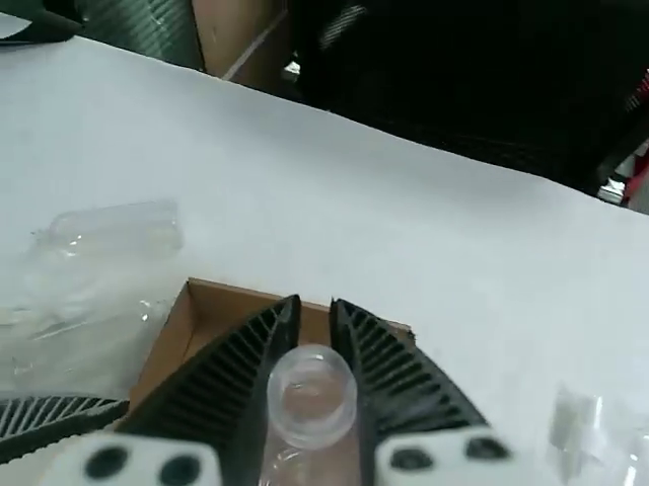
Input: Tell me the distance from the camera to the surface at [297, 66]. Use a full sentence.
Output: From the lens, the surface at [297, 66] is about 69.6 cm away.
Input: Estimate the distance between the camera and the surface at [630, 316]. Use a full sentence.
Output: The estimated depth of the surface at [630, 316] from the camera is 38.9 cm.
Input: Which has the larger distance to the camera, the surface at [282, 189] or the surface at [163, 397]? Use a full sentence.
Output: Looking at the surface at [282, 189] and the surface at [163, 397], the one further back is the surface at [282, 189].
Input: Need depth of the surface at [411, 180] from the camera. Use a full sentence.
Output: The depth of the surface at [411, 180] is 45.5 cm.
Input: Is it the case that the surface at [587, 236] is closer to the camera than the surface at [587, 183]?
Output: yes
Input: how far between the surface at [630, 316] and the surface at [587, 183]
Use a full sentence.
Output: A straight line from the surface at [630, 316] to the surface at [587, 183] would be 23.6 cm long.
